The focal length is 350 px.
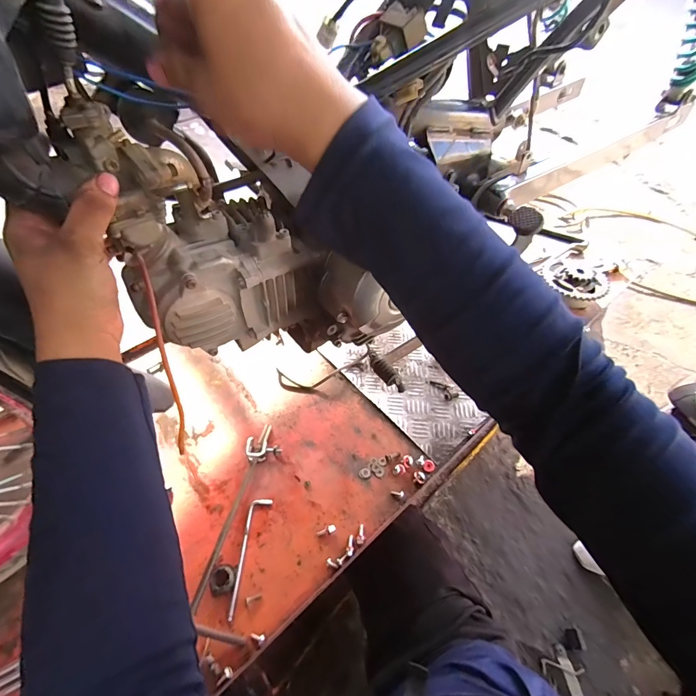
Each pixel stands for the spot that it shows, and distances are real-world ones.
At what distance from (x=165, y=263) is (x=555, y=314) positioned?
32.6cm

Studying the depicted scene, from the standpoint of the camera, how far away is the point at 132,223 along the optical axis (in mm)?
271

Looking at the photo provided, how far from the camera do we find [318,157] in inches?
7.25

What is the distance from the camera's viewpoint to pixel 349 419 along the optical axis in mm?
644

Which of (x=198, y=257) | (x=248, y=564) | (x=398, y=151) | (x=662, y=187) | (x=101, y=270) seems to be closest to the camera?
(x=398, y=151)

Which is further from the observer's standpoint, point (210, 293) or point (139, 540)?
point (210, 293)

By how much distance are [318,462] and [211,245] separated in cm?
38.7

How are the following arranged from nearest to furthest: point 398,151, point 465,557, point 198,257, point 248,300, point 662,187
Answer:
point 398,151 → point 198,257 → point 248,300 → point 465,557 → point 662,187

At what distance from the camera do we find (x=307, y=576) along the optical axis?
1.600 feet

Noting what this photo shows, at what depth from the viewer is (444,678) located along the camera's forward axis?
0.45m

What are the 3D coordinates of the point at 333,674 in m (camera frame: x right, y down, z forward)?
(-0.030, 0.673, 0.730)

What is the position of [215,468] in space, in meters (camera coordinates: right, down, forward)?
(-0.220, 0.200, 0.589)

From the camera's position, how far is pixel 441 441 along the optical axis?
61.1 centimetres

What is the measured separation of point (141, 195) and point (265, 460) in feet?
1.46

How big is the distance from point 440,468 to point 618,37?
2.579 feet

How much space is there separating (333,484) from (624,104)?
0.85 metres

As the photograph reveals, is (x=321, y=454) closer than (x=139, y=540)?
No

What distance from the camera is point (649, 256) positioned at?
5.235ft

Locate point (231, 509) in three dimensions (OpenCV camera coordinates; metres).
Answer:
(-0.179, 0.248, 0.543)

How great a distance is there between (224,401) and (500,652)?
1.941ft

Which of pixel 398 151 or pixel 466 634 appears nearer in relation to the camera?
pixel 398 151

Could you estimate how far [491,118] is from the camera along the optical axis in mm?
460

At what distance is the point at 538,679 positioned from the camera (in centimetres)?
44.9
